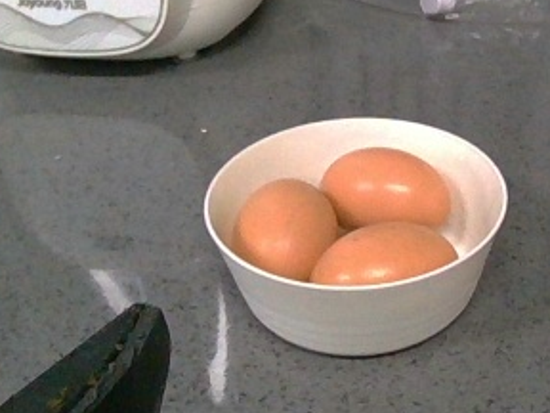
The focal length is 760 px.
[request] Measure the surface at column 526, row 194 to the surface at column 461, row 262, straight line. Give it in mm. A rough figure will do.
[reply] About 125 millimetres
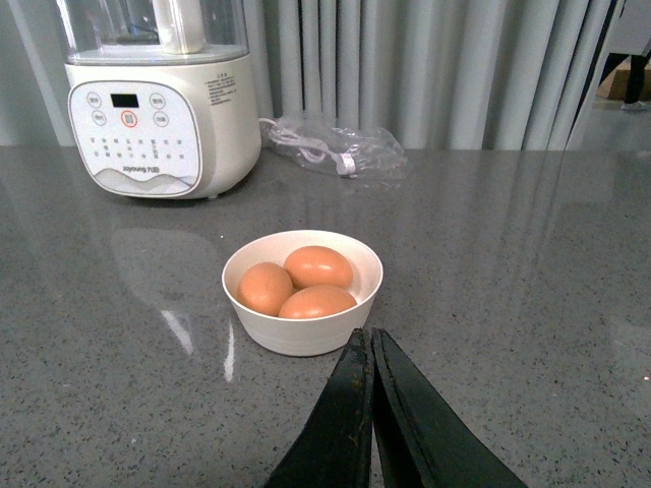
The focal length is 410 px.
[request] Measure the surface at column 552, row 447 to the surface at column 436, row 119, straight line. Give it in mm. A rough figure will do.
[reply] About 605 millimetres
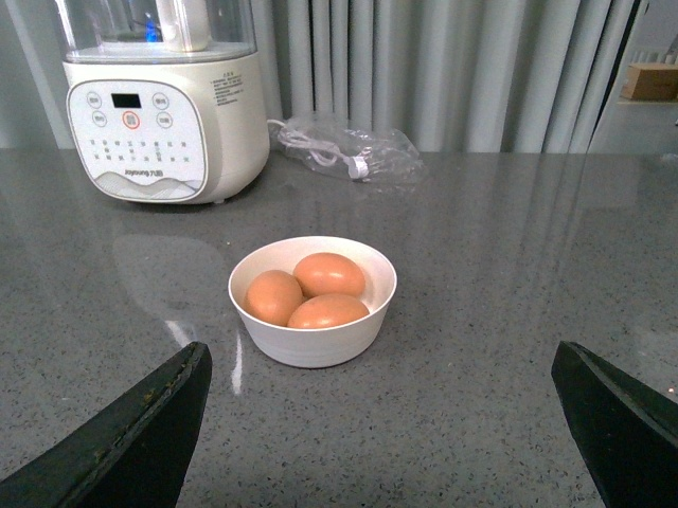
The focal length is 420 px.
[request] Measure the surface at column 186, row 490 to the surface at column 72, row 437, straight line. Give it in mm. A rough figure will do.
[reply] About 176 millimetres
